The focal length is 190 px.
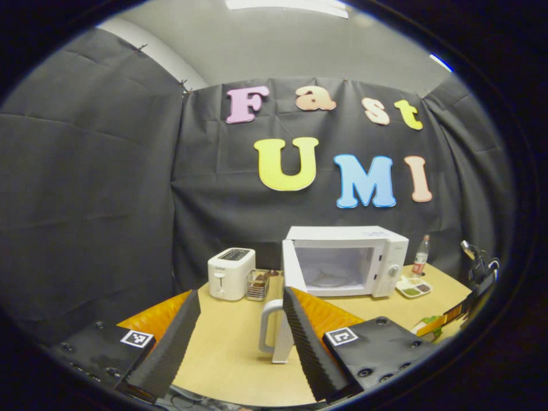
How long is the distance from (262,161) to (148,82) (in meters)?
0.914

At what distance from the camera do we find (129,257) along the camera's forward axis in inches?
23.45

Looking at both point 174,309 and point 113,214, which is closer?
point 174,309

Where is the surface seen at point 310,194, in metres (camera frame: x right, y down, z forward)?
(0.190, -0.062, 0.938)

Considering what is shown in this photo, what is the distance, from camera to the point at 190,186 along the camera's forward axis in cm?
91.7

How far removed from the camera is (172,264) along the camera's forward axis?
930 millimetres

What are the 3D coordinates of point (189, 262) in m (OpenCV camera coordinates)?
(-0.488, 0.384, 0.943)

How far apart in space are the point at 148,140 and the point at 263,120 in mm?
675

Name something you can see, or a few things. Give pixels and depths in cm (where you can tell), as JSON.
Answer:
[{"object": "white microwave", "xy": [347, 260], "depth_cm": 70.4}, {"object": "small glass holder", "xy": [259, 284]}, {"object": "white toaster", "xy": [231, 273], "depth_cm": 55.9}]

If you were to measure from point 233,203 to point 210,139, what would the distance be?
462 millimetres

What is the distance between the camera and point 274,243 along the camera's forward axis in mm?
908

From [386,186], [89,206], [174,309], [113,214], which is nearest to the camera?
[174,309]

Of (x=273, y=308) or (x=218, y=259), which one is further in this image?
(x=218, y=259)

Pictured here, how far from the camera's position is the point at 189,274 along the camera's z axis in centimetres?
94.3

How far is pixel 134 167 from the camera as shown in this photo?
0.653 metres

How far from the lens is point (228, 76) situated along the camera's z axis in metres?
2.082

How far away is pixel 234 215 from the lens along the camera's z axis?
36.56 inches

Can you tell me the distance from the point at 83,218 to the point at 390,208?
1.452 metres
